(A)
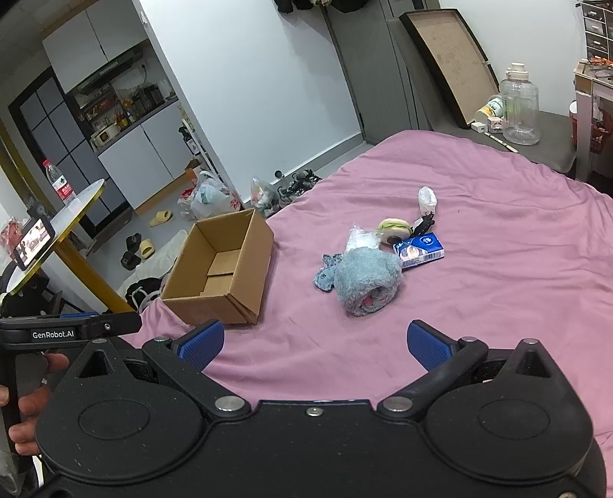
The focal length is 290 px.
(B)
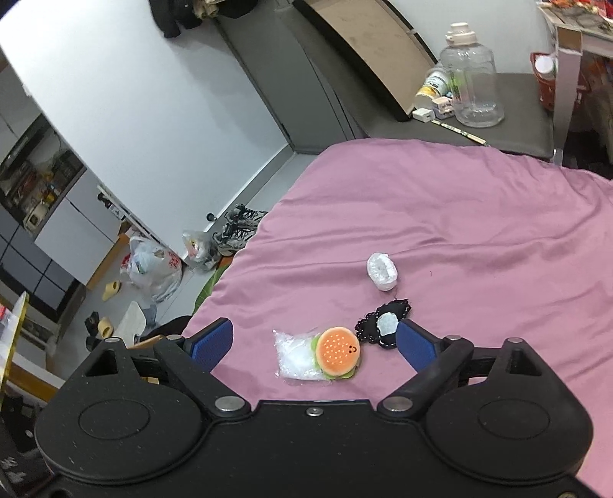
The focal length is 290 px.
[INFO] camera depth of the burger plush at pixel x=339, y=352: 29.5 cm
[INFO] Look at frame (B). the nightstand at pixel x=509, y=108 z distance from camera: 47.5 cm
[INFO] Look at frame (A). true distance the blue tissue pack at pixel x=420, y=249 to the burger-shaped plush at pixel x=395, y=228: 5.3 cm
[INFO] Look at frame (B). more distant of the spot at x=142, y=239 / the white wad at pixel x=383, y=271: the spot at x=142, y=239
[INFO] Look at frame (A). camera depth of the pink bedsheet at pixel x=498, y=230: 39.9 cm
